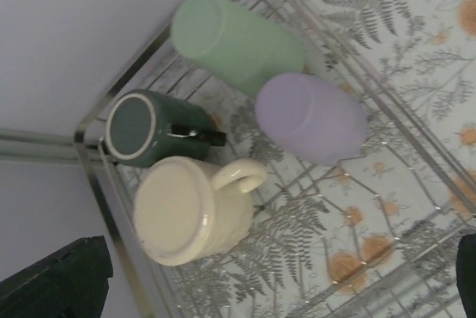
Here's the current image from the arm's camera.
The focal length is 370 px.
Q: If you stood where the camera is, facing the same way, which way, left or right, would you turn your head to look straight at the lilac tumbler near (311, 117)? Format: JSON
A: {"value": "right"}
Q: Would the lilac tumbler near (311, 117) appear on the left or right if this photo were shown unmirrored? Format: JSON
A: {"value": "right"}
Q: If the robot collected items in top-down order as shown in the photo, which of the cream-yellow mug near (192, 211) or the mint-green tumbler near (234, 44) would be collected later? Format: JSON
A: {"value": "the cream-yellow mug"}
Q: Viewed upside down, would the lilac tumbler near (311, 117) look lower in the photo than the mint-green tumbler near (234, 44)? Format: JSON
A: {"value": "no"}
